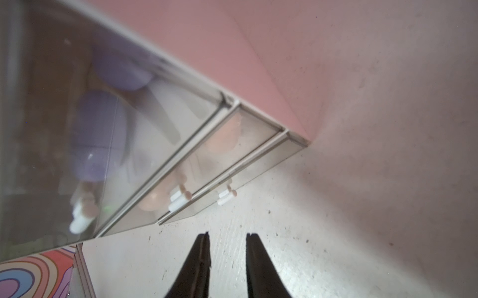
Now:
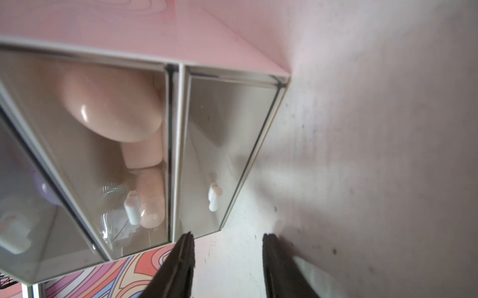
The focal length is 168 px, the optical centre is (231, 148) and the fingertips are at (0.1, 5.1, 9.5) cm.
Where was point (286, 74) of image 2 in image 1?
[308, 138]
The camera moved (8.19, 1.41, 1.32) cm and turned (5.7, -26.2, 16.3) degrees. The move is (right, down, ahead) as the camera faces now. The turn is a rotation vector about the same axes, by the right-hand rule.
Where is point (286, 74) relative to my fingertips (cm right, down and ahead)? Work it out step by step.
Same point in image 1: (308, 138)
Lens distortion: small
Without the rotation = (308, 138) rotated by (-5.7, 26.2, -16.3) degrees = (427, 110)
Disparity in x = 427 - 286 = 141 px
Pixels from centre = 427 - 231 = 196 px
Depth = (focal length * move right - pixels from centre * move ahead) / disparity = (168 * 8.19 - 196 * 1.32) / 141 = (1375.92 - 258.72) / 141 = 1117.2 / 141 = 7.9 cm
Right of the camera: about 2.6 cm
Down from the camera: about -3.3 cm
From the fingertips = (right, down, depth) - fingertips = (2.6, -3.3, 7.9) - (0.1, 5.1, 9.5) = (2.5, -8.4, -1.6) cm
Is that point where the fingertips would close? no
